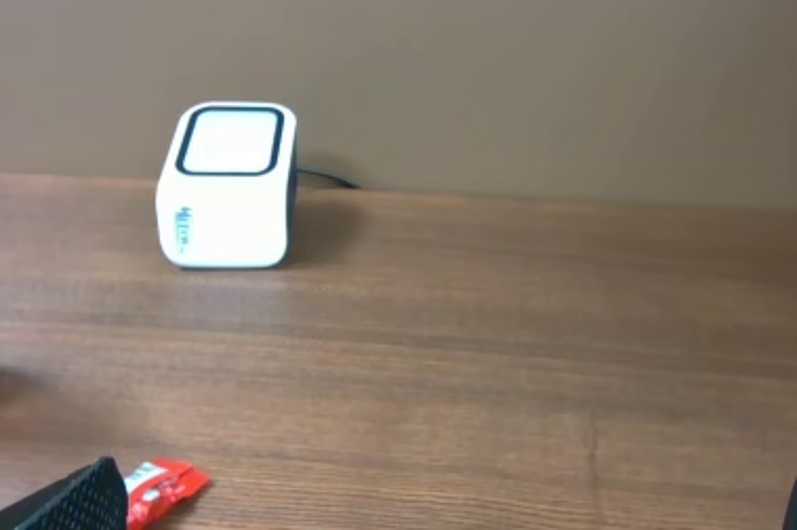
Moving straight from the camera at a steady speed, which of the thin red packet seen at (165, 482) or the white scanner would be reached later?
The white scanner.
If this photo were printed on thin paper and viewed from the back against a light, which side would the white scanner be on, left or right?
Right.
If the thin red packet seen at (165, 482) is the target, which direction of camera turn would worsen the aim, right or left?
Right.
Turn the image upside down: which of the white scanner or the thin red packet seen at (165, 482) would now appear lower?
The white scanner.
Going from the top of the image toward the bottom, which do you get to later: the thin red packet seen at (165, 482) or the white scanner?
The thin red packet.
